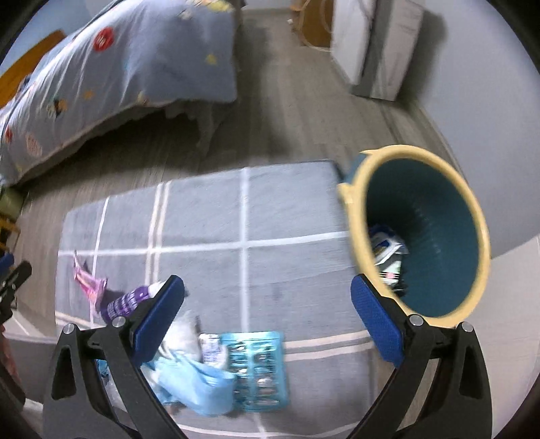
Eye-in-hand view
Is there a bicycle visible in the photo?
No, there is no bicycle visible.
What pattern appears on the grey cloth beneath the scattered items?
Pale intersecting stripes
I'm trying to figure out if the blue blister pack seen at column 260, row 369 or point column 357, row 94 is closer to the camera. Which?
the blue blister pack seen at column 260, row 369
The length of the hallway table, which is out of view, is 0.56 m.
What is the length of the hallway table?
The hallway table is 0.56 m long.
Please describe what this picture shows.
A gripper is positioned above a cloth-covered surface holding several wrappers and packs, with a round lined bin to the right and a bed in the background.
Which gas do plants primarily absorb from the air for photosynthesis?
Plants primarily absorb carbon dioxide for photosynthesis.
